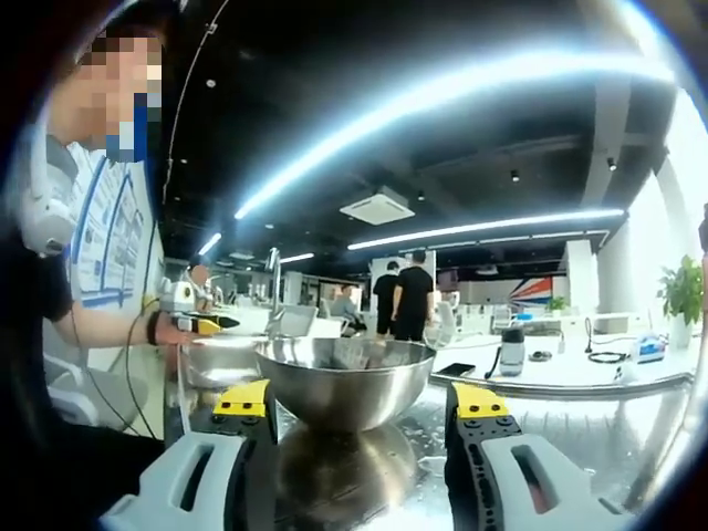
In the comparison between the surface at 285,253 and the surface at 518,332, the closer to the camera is the surface at 518,332.
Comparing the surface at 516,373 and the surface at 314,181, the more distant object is the surface at 314,181.
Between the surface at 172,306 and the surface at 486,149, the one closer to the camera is the surface at 172,306.
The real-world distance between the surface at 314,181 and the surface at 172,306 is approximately 9.9 ft.
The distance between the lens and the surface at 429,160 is 8.2 ft.
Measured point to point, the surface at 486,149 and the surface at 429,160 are 2.3 ft apart.
